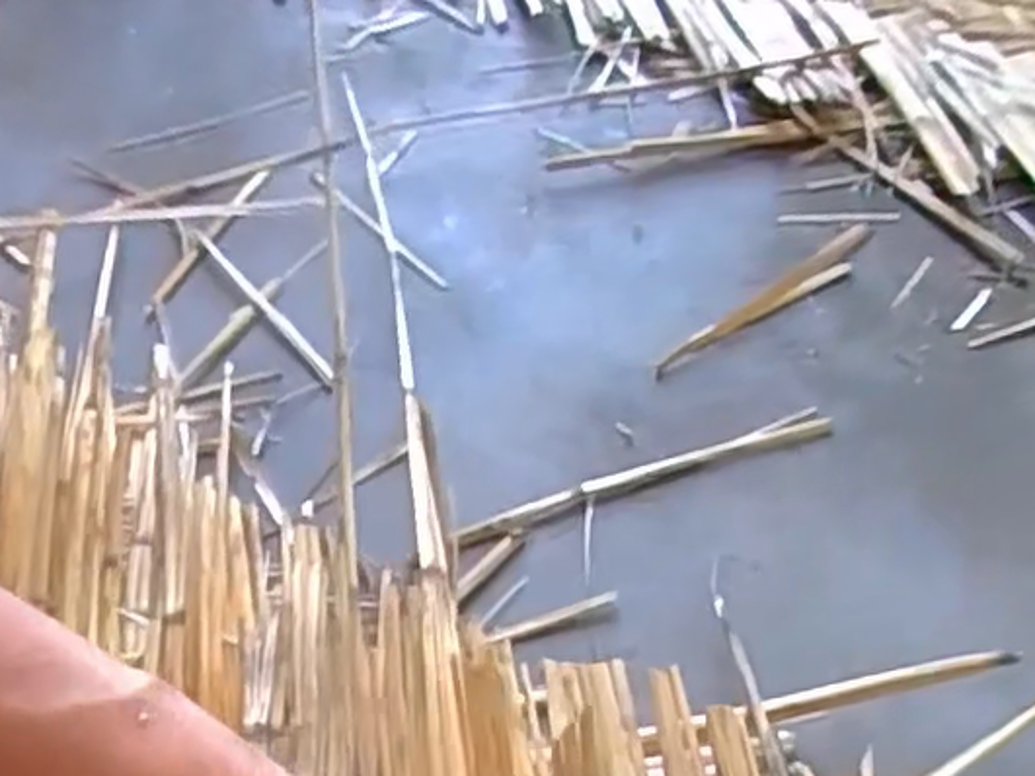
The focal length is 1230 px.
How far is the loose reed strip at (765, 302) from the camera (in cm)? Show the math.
Endpoints: (660, 379), (873, 231)
Physical size ~ 14.5 cm
Apparent size = sqrt((873 - 660)**2 + (379 - 231)**2) = 259 px
Distance from the camera = focal length * physical size / apparent size = 1230 * 14.5 / 259 = 68.9 cm
